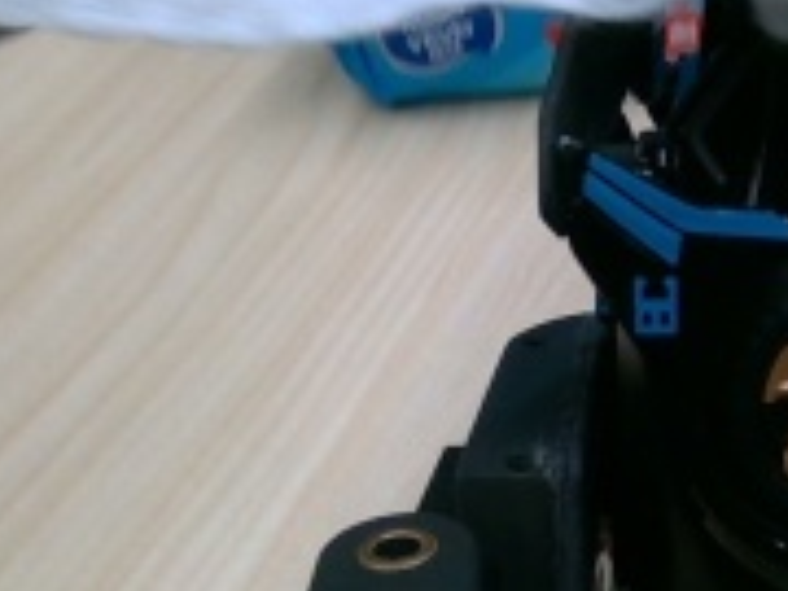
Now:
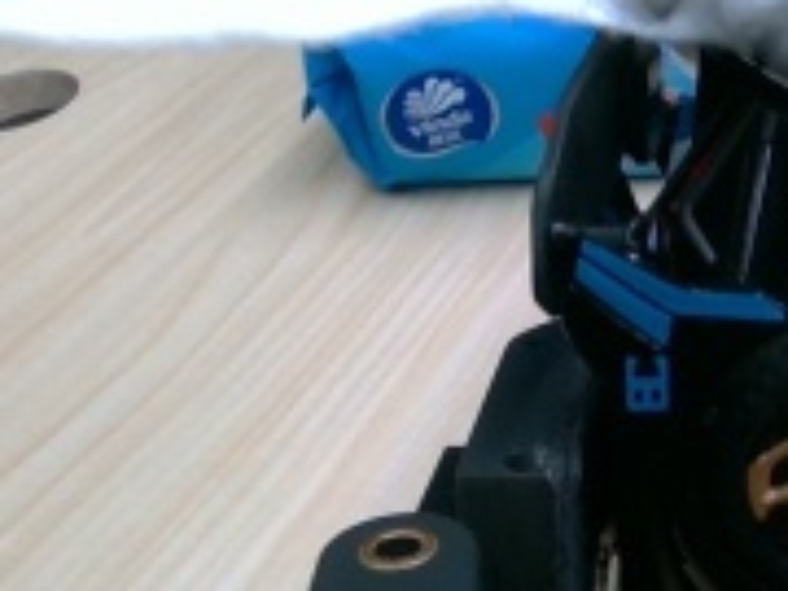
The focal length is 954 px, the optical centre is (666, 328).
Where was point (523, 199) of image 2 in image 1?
[530, 112]
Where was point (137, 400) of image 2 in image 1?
[146, 345]
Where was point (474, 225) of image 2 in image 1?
[481, 143]
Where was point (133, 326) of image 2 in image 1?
[135, 264]
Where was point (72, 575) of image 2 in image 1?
[95, 533]
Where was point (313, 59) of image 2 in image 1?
out of view
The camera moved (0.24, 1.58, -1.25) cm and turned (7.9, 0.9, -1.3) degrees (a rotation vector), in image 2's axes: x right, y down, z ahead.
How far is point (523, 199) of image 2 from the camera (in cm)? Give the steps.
In image 1: (530, 112)
Lens distortion: small
Corrected for the turn = (530, 112) rotated by (-7.9, -0.9, 1.3) degrees = (521, 243)
Parallax in y = 243 − 199 = 44 px
Pixels from centre = 243 − 328 = -85 px
Depth = (focal length × move down − pixels from centre × move ahead) ÷ parallax = (954 × 1.58 − (-85) × (-1.25)) ÷ 44 = (1507.32 − 106.25) ÷ 44 = 1401.07 ÷ 44 = 31.8 cm
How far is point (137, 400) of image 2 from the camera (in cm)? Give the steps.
In image 1: (146, 345)
Lens distortion: small
Corrected for the turn = (146, 345) rotated by (-7.9, -0.9, 1.3) degrees = (119, 466)
Parallax in y = 466 − 400 = 66 px
Pixels from centre = 466 − 328 = 138 px
Depth = (focal length × move down − pixels from centre × move ahead) ÷ parallax = (954 × 1.58 − 138 × (-1.25)) ÷ 66 = (1507.32 − (-172.5)) ÷ 66 = 1679.82 ÷ 66 = 25.5 cm
